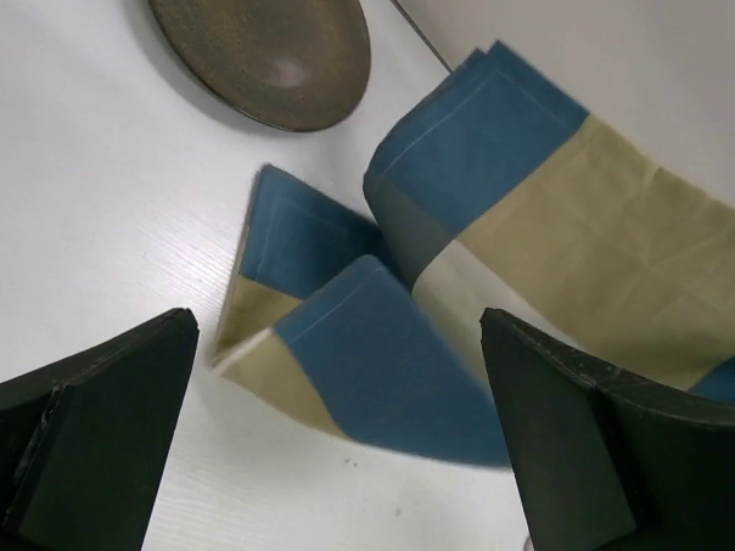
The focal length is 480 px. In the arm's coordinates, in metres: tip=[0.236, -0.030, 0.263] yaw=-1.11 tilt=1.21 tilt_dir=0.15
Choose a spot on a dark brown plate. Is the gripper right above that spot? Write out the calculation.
Dark brown plate: at (273, 37)
Spot straight below the gripper: (131, 346)
Offset right in the picture ≈ 0.099 m
Offset up in the picture ≈ 0.296 m
Picture right, in the arm's axes = (cos(yaw), sin(yaw)) = (cos(-1.11), sin(-1.11)) = (0.445, -0.896)
Picture up, in the arm's axes = (-sin(yaw), cos(yaw)) = (0.896, 0.445)
Move = offset right × picture right + offset up × picture up = 0.099 × (0.445, -0.896) + 0.296 × (0.896, 0.445) = (0.309, 0.043) m
Goal = tip + move = (0.236, -0.030) + (0.309, 0.043) = (0.545, 0.013) m
Distance to move = √(0.309² + 0.043²) = 0.312 m
Lined up (within 0.02 m)? 0.312 ≥ 0.02, so no
